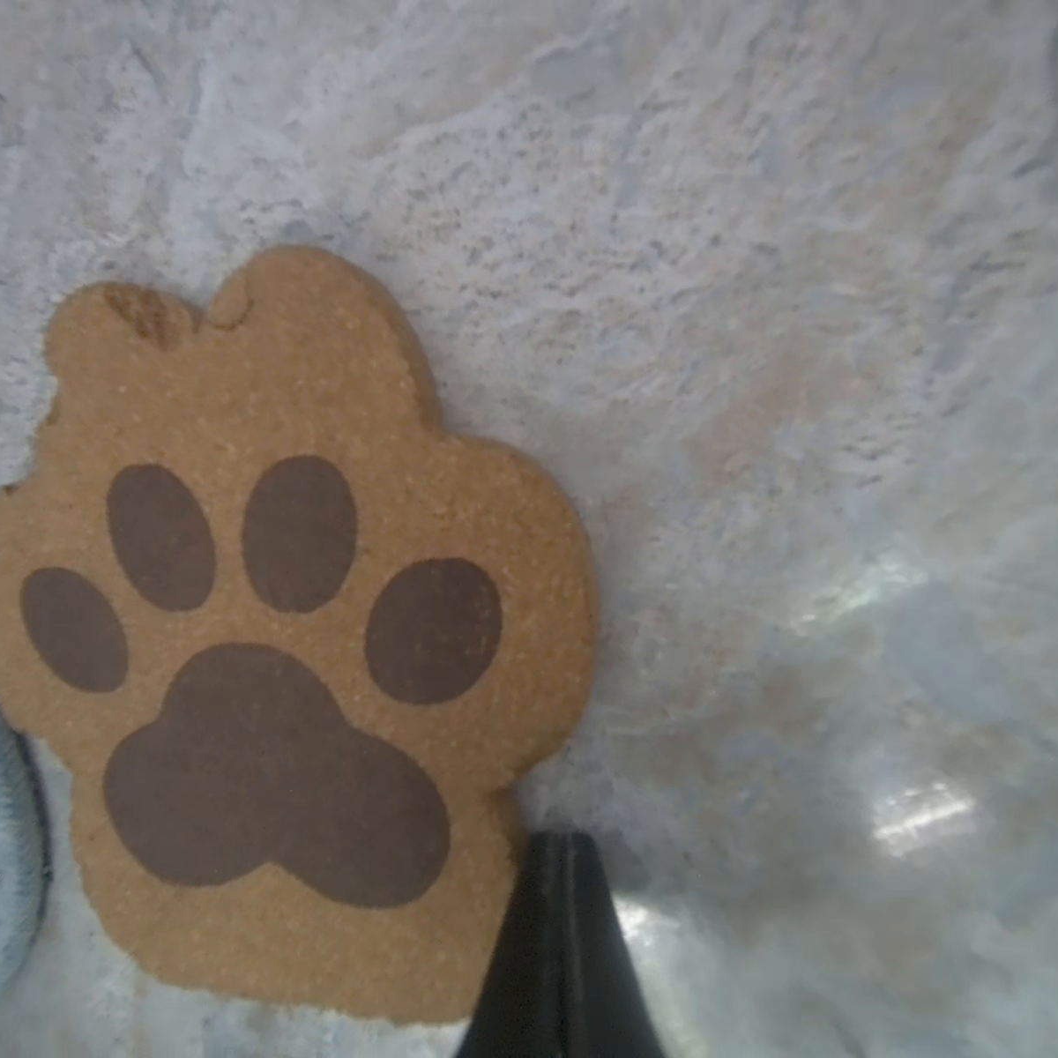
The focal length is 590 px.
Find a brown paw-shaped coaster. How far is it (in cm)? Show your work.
Position in the image: (283, 600)
Edges: (147, 968), (395, 305)
Apparent span = √((395 - 147)² + (968 - 305)²) = 708 px
Actual span ≈ 12.6 cm
Distance = focal length × actual span / apparent span = 590 × 12.6 / 708 = 10.5 cm
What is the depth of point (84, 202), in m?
0.10
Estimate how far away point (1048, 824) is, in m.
0.08
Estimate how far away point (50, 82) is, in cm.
10.0
